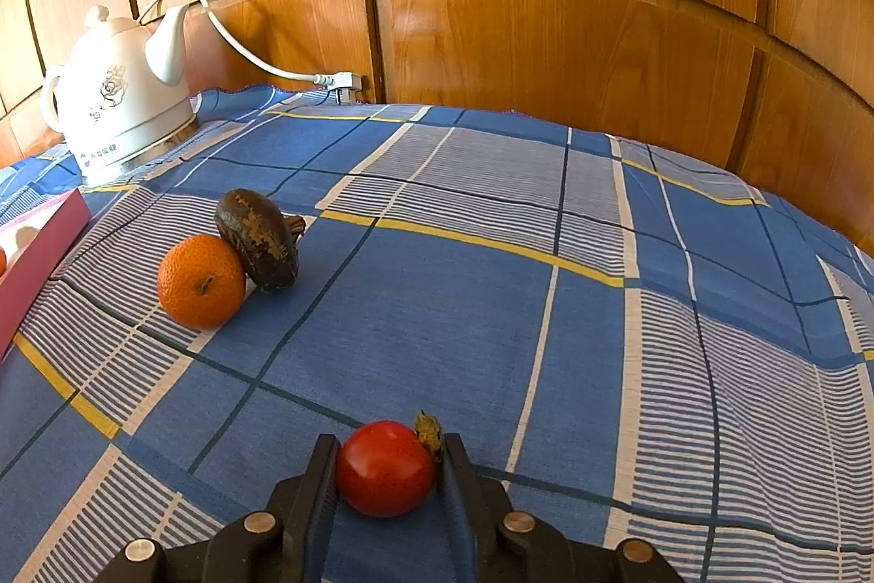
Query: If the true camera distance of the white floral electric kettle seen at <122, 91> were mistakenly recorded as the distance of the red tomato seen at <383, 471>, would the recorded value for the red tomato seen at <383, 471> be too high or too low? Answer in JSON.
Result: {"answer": "too high"}
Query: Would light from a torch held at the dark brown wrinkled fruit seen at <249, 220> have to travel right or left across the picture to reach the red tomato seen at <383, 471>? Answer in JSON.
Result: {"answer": "right"}
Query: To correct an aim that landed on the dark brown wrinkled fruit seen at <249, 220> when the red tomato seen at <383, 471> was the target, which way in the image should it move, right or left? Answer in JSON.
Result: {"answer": "right"}
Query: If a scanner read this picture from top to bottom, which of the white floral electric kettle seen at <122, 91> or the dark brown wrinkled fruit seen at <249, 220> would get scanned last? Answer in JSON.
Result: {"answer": "the dark brown wrinkled fruit"}
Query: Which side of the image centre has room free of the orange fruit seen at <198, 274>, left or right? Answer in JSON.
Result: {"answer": "right"}
